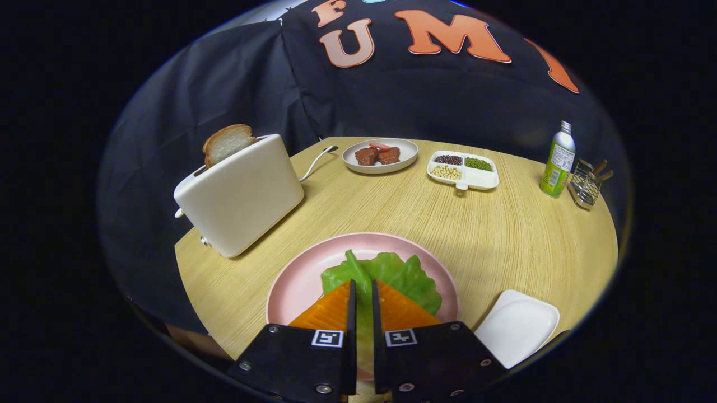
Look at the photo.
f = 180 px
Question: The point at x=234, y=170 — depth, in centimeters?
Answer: About 21.2 cm

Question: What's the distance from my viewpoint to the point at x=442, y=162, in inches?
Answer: About 14.9 in

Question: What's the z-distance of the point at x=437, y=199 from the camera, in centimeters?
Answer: About 30.0 cm

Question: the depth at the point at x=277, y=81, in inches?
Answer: About 26.0 in

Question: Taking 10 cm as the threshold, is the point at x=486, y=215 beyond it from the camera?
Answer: Yes

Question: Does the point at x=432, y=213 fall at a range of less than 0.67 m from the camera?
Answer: Yes

